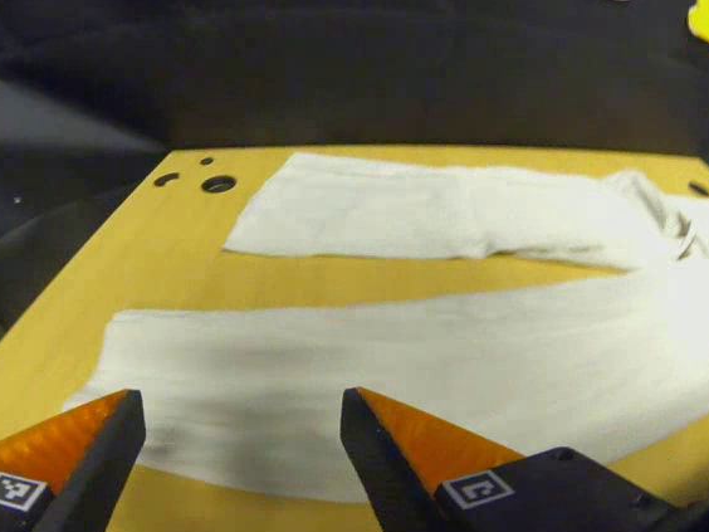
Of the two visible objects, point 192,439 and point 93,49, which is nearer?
point 192,439

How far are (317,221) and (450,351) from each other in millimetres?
242

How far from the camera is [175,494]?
211 millimetres

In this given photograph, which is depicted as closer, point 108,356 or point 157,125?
point 108,356

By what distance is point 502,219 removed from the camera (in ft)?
1.56

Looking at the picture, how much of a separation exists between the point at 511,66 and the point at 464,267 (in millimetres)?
332

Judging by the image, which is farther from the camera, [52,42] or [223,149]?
[223,149]

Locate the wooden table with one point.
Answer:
[145,259]

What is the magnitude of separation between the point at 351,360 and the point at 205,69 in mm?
473

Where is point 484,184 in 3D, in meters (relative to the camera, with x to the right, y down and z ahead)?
(0.187, -0.121, 0.535)

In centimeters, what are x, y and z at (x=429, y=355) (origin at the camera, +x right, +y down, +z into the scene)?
(6.5, 8.4, 32.5)

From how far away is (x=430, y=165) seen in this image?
58.1 centimetres

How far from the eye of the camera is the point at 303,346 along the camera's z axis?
0.33m

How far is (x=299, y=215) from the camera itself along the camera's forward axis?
0.49 metres

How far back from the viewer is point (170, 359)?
0.31 metres

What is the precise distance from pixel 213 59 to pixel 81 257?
14.04 inches

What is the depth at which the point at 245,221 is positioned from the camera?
1.580 ft

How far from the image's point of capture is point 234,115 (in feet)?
1.81
